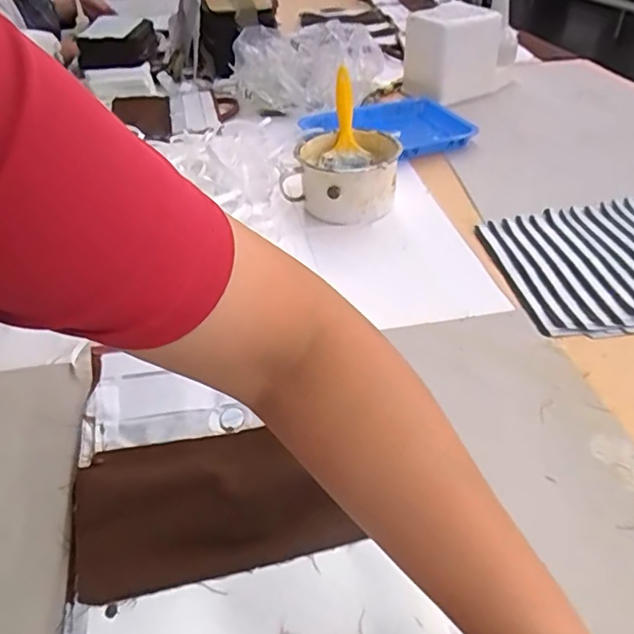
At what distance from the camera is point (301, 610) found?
38.0 cm

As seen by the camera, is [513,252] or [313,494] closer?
[313,494]

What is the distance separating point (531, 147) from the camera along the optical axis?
121.9cm

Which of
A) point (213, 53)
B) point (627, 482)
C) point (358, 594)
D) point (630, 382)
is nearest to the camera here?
point (358, 594)

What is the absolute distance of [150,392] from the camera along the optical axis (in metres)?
0.478

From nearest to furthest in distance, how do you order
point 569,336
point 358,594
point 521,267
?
point 358,594
point 569,336
point 521,267

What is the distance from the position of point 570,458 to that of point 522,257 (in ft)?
1.060

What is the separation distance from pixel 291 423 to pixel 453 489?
0.270 ft

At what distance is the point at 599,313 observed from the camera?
2.080 feet

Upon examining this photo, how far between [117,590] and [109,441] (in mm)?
113

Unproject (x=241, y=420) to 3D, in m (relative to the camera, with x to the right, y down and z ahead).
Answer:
(-0.065, 0.089, 0.481)

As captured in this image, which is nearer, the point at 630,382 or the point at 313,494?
the point at 313,494

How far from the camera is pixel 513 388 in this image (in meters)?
0.553

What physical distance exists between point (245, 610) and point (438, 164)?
2.522ft

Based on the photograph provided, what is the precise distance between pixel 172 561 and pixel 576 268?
57.2 cm

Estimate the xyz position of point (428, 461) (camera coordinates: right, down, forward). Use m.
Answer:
(0.050, 0.065, 0.252)

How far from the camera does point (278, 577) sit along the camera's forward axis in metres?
0.398

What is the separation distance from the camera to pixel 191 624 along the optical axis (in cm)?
37.5

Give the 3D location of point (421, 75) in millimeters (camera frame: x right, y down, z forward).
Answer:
(234, -539, 1252)

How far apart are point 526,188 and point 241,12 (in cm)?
73.3

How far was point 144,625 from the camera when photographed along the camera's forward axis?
37.6 cm

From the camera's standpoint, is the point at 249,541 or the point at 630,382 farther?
the point at 630,382

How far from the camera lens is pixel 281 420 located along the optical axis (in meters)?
0.282
